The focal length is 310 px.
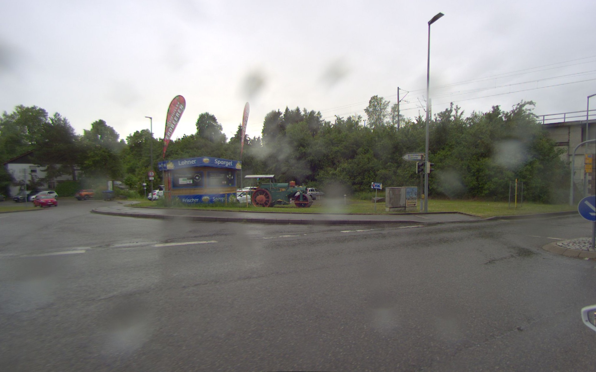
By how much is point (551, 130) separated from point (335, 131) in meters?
27.8

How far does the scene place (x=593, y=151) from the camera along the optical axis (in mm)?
34245

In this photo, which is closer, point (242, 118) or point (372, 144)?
point (242, 118)

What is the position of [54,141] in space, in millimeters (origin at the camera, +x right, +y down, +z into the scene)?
(-42358, -7780, 52624)

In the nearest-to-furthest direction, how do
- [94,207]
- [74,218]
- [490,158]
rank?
[74,218] < [94,207] < [490,158]

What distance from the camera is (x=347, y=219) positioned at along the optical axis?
12.9 m

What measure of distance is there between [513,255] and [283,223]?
7.78m

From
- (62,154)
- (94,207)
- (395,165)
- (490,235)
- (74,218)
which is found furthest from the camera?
(62,154)

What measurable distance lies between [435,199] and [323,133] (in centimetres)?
3136

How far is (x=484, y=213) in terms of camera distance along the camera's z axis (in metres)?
16.3

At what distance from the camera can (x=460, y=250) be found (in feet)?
23.9

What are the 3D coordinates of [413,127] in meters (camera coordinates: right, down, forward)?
(15.72, -8.07, 42.32)

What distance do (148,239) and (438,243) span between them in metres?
7.84

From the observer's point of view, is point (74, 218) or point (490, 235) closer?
point (490, 235)

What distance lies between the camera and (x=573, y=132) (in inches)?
1389

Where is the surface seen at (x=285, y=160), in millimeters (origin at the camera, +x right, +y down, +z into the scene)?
(-2145, -3737, 43378)

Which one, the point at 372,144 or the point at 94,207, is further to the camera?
the point at 372,144

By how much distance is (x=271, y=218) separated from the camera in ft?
40.8

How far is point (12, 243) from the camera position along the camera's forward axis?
24.2 feet

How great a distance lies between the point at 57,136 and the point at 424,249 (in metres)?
64.9

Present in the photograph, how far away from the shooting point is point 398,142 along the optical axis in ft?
140

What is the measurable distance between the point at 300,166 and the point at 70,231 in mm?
34882

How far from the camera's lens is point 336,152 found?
143ft
